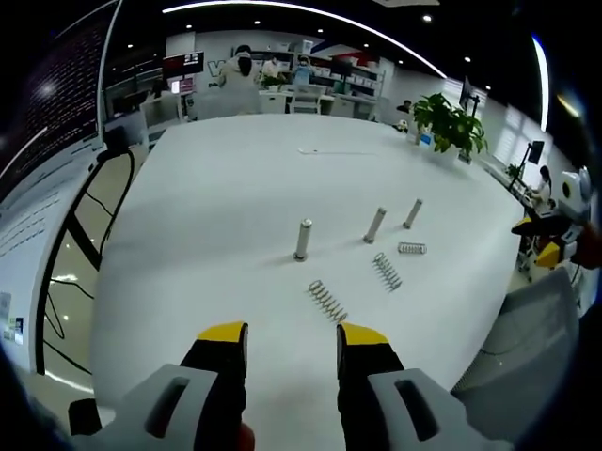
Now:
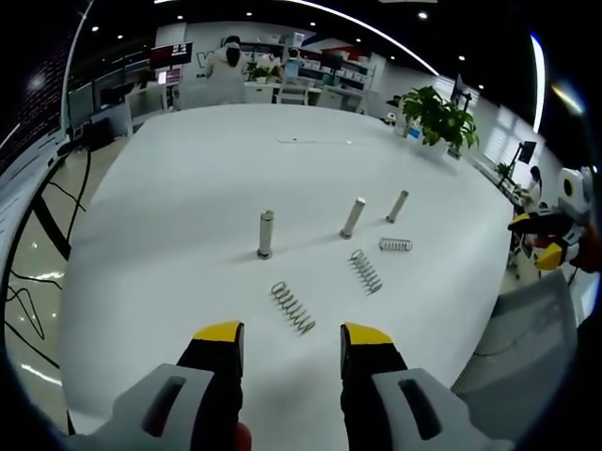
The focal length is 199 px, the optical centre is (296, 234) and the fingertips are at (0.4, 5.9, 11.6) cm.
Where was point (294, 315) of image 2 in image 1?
[329, 308]
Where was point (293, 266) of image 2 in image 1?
[325, 267]
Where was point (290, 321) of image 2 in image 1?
[326, 314]
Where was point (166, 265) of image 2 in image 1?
[206, 269]
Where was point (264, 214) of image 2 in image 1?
[304, 222]
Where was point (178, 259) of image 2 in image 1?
[217, 263]
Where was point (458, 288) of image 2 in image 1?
[468, 288]
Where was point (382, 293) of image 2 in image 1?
[401, 290]
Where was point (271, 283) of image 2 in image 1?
[308, 282]
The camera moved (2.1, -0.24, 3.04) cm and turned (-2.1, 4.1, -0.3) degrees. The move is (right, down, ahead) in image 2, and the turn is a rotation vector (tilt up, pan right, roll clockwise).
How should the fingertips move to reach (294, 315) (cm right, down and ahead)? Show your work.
Same point in image 1: (329, 308)
Lens distortion: too large to triangulate
Depth by eye ≈ 17.5 cm
Right of the camera ≈ -0.2 cm
Down from the camera ≈ 7.6 cm
Offset = (right, down, depth) − fingertips = (-0.2, 7.6, 17.5) − (0.4, 5.9, 11.6) = (-0.6, 1.7, 5.9) cm
Would the fingertips close on that exact spot? no
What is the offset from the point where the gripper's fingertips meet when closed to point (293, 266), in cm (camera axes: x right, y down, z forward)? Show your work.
Same point in image 1: (325, 267)
Lens distortion: too large to triangulate
Depth by eye ≈ 21.4 cm
Right of the camera = (x − centre x) × depth / focal length = (293 − 296) × 21.4 / 199 = -0.3 cm
Down from the camera = (y − centre y) × depth / focal length = (266 − 234) × 21.4 / 199 = 3.4 cm
Offset = (right, down, depth) − fingertips = (-0.3, 3.4, 21.4) − (0.4, 5.9, 11.6) = (-0.7, -2.5, 9.8) cm
Would the fingertips close on that exact spot? no
